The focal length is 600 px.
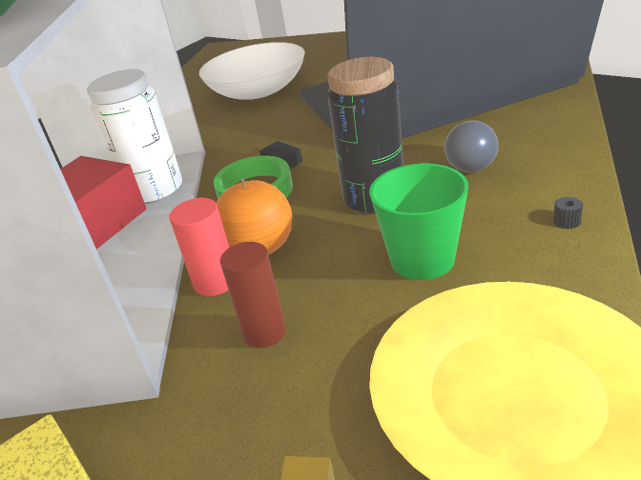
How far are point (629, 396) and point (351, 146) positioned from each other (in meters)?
0.32

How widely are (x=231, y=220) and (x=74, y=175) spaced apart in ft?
0.75

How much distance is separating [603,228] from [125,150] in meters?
0.50

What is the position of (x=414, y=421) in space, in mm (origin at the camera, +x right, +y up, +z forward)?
(64, -124, 417)

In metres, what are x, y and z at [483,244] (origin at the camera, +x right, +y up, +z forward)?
(0.153, -0.004, 0.581)

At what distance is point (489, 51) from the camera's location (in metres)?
0.73

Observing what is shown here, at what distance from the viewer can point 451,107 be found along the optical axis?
30.35 inches

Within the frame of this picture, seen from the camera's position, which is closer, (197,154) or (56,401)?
(56,401)

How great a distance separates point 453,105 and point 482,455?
1.601 ft

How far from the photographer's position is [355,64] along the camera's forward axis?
0.59 m

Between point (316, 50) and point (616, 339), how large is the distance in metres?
0.80

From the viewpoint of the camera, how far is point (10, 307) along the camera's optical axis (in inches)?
16.39

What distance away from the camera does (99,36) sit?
0.72m

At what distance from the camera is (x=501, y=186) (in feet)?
2.15

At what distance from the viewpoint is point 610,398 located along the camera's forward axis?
0.42 m

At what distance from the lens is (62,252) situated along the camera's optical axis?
392 mm

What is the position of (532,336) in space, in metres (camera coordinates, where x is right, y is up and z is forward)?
(0.162, -0.074, 0.475)

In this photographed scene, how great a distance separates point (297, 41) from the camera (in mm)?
1162

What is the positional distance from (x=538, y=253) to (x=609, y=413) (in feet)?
0.59
